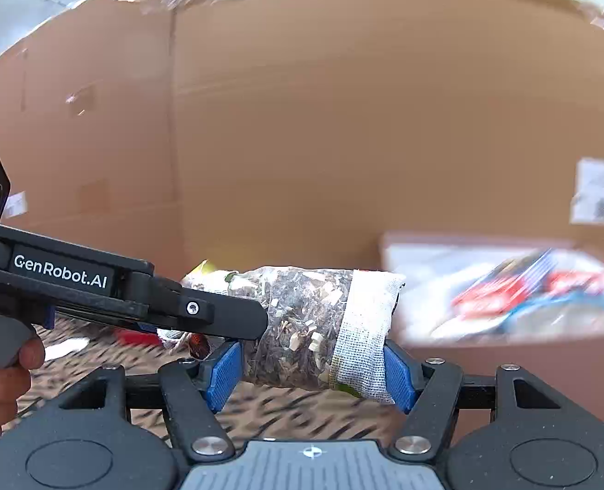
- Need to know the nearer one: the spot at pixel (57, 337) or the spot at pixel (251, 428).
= spot at pixel (251, 428)
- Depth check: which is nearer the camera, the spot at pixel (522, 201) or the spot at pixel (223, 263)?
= spot at pixel (522, 201)
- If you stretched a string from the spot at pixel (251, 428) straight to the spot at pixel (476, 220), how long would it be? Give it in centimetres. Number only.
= 36.8
